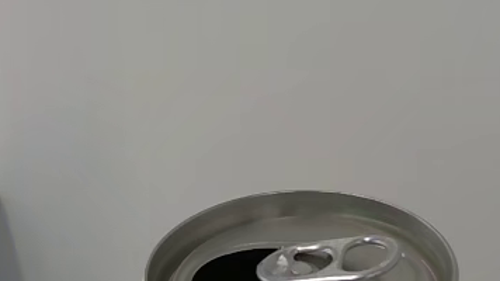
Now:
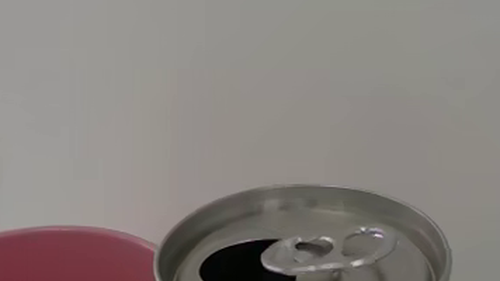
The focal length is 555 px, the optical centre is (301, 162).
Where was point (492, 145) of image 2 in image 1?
out of view
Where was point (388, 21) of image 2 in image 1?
[491, 225]
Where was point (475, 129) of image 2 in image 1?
out of view
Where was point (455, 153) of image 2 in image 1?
out of view
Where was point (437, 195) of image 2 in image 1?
out of view
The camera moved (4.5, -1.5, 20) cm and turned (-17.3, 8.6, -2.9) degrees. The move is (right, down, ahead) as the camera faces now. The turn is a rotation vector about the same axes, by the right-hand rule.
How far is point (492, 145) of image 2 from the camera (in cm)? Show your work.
Same point in image 1: out of view, so can't triangulate
Depth: about 25.8 cm
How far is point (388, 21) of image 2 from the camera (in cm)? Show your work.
Same point in image 1: (491, 225)
Lens distortion: small
With the camera's turn undone = (491, 225) rotated by (17.3, -8.6, 2.9) degrees = (404, 64)
Disparity in y = 64 - 21 = 43 px
Pixels from centre = 64 - 162 = -98 px
Depth = (focal length * move down - pixels from centre * move ahead) / disparity = (555 * (-1.5) - (-98) * 20) / 43 = (-832.5 - (-1960)) / 43 = 1127.5 / 43 = 26.2 cm
